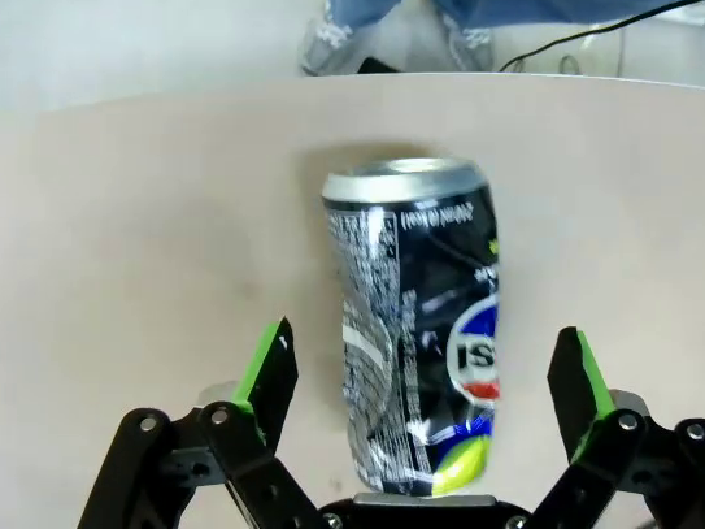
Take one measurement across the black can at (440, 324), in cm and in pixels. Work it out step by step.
Physical span ≈ 5.0 cm
Edge pixels: (343, 335), (496, 318)
Span in pixels = √((496 - 343)² + (335 - 318)²) = 154 px
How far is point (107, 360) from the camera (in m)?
0.162
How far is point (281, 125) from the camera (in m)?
0.162
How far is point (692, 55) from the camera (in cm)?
108.9
